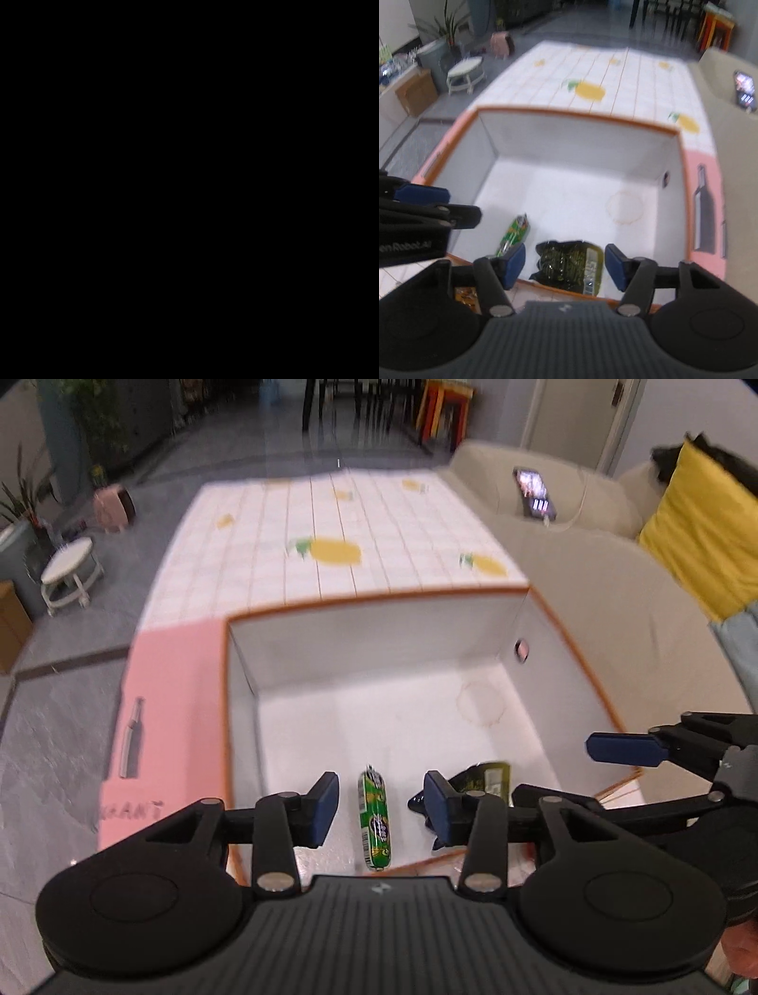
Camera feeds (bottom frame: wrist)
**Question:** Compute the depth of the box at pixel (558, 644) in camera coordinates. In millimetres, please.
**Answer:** about 303 mm

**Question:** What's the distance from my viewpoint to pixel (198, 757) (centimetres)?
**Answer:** about 31.3 cm

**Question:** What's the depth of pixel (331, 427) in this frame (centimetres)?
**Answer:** about 235.4 cm

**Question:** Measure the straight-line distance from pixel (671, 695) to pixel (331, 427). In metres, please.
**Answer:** about 3.119 m

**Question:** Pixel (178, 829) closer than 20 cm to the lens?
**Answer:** yes

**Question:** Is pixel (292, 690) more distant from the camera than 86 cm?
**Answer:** no

